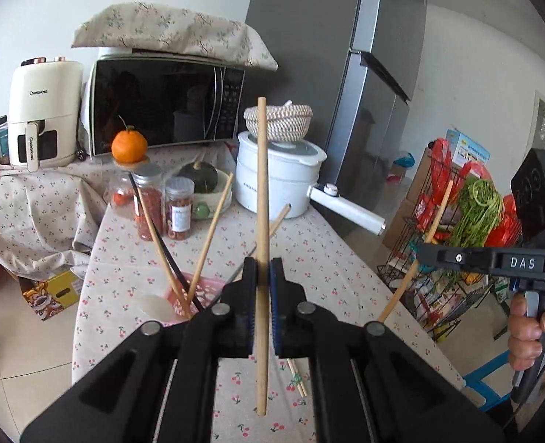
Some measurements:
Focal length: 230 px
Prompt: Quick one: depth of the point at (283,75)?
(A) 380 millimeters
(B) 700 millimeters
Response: (B) 700 millimeters

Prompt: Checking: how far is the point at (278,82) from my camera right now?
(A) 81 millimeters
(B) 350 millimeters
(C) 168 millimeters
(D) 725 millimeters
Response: (D) 725 millimeters

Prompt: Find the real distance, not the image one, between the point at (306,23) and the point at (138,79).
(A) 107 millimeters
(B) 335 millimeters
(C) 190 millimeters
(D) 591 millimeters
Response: (D) 591 millimeters

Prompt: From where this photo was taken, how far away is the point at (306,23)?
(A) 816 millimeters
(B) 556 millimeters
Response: (B) 556 millimeters

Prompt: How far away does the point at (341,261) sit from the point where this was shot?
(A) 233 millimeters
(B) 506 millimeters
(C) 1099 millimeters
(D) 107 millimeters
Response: (B) 506 millimeters

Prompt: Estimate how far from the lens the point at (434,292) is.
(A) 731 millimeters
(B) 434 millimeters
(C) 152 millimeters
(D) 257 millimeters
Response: (B) 434 millimeters

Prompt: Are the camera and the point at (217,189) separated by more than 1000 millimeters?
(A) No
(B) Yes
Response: (A) No

